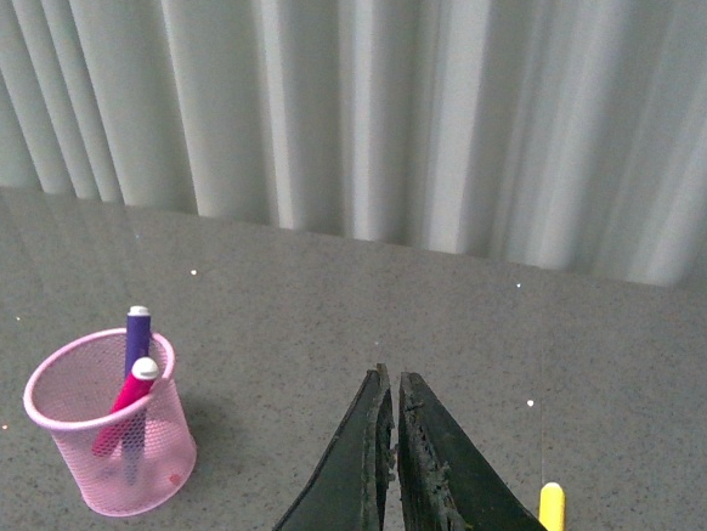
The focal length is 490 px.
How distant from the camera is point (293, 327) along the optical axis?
49.8 centimetres

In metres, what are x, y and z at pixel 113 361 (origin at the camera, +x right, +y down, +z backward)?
(-0.174, 0.070, -0.348)

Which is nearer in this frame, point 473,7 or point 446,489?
point 446,489

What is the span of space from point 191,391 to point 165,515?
0.118 meters

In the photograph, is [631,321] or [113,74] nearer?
[631,321]

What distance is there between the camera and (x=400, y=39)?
0.555 meters

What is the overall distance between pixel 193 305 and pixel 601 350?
42.7 centimetres

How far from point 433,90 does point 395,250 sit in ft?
0.671

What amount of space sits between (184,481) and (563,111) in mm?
521

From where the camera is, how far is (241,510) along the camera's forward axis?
0.322 metres

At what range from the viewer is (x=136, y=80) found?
2.194 ft

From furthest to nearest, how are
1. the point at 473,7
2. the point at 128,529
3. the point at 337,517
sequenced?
the point at 473,7, the point at 128,529, the point at 337,517

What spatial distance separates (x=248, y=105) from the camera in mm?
663

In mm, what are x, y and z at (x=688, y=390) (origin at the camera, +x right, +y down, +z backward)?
(297, 111, -420)

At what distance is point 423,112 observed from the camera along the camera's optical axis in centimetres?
59.6

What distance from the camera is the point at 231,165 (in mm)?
699

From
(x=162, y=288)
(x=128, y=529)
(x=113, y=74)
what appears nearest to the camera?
(x=128, y=529)

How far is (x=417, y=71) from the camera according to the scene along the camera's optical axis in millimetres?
576

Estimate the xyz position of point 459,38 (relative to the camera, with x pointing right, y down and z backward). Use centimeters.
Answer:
(11.5, -24.6, -52.6)

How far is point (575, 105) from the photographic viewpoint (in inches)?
20.77

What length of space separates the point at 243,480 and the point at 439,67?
0.475m

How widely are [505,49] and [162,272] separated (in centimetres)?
47.2

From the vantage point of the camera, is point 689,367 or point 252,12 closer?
point 689,367
